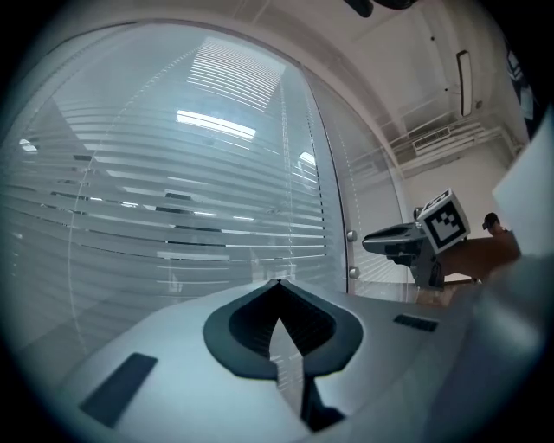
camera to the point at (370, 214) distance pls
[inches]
Approx. 18.6 in.

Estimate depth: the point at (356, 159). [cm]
Approx. 51.7 cm.

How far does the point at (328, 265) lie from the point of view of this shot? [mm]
Approx. 272 mm.

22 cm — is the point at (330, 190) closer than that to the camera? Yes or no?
No.

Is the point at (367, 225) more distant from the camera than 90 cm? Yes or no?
No.

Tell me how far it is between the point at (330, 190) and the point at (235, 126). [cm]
Approx. 27.2 cm.

